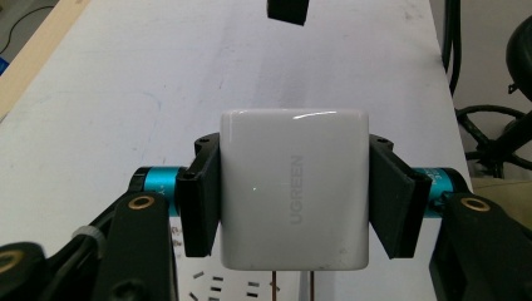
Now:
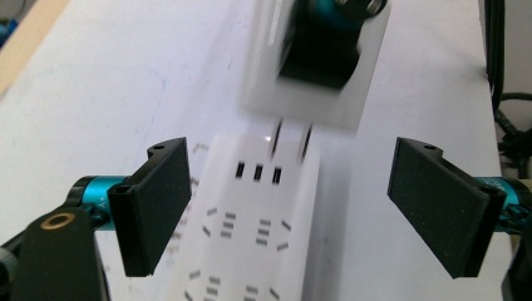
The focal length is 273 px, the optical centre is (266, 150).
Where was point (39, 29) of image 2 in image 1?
[35, 61]
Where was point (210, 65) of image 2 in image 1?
[202, 86]
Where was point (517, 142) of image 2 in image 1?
[490, 150]
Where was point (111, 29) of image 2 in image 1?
[106, 58]
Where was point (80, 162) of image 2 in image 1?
[80, 181]
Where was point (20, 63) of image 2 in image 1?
[17, 92]
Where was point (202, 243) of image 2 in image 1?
hidden
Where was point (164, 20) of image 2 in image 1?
[157, 48]
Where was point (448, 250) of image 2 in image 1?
on the gripper
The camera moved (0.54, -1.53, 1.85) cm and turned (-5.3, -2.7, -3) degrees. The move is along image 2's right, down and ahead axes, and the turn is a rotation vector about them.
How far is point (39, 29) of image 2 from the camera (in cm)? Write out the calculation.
In image 1: (35, 61)
Lens distortion: small
With the camera's turn undone = (35, 61) rotated by (5.3, 2.7, 3) degrees = (54, 24)
Shift in x = 54 − 39 = 15 px
Pixels from centre = 54 − 266 = -212 px
Depth = (focal length × move right − pixels from centre × move ahead) ÷ shift = (273 × 0.54 − (-212) × 1.85) ÷ 15 = (147.42 − (-392.2)) ÷ 15 = 539.62 ÷ 15 = 36.0 cm
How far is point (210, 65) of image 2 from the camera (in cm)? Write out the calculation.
In image 1: (202, 86)
Lens distortion: small
With the camera's turn undone = (202, 86) rotated by (5.3, 2.7, 3) degrees = (218, 56)
Shift in y = 56 − 65 = -9 px, too small to triangulate
Estimated depth ≈ 28.7 cm
